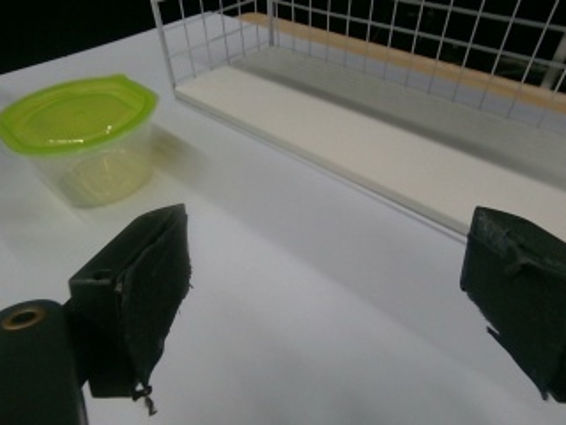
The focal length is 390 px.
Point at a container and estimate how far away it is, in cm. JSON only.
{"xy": [76, 128], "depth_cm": 25.9}
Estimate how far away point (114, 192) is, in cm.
29.0
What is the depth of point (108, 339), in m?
0.067
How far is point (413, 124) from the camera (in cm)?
34.2
